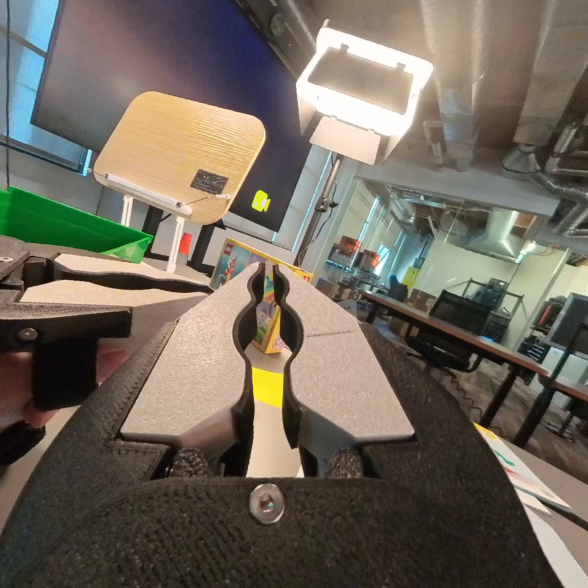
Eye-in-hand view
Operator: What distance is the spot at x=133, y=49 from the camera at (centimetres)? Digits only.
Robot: 123.7
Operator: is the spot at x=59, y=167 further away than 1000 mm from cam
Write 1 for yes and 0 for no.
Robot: 1
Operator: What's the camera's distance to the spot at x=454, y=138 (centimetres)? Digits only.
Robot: 389.6
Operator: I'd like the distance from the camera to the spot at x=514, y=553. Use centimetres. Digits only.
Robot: 5.1
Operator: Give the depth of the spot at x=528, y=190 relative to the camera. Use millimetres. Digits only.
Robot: 4400
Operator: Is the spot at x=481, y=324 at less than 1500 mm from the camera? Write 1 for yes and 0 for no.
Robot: 0
